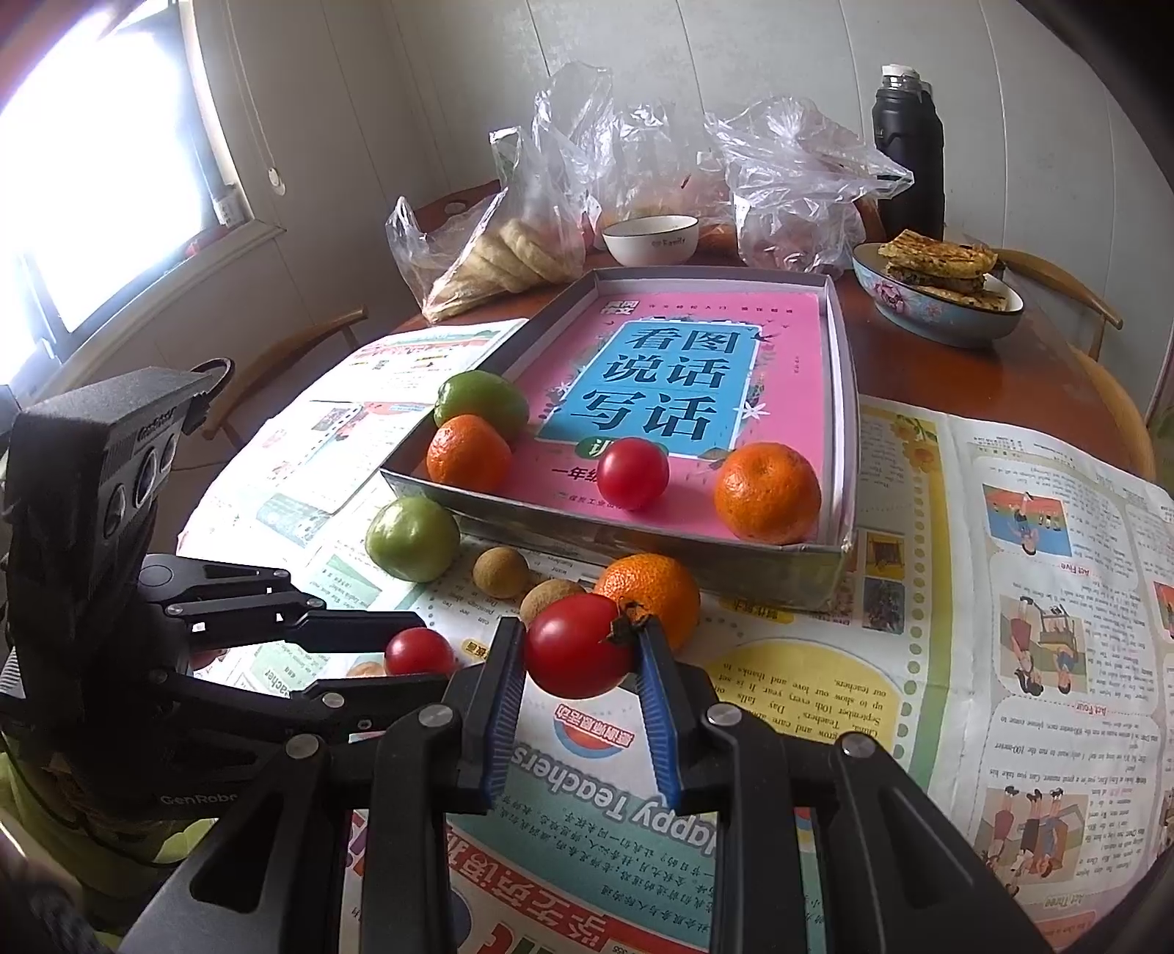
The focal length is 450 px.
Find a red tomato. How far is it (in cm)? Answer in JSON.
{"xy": [572, 657], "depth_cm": 10.6}
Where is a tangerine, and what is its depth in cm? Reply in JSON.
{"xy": [768, 498], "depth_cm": 15.2}
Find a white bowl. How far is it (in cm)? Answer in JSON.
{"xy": [654, 240], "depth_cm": 41.4}
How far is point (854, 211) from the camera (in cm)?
32.8
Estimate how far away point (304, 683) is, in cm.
18.5
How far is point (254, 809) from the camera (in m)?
0.047
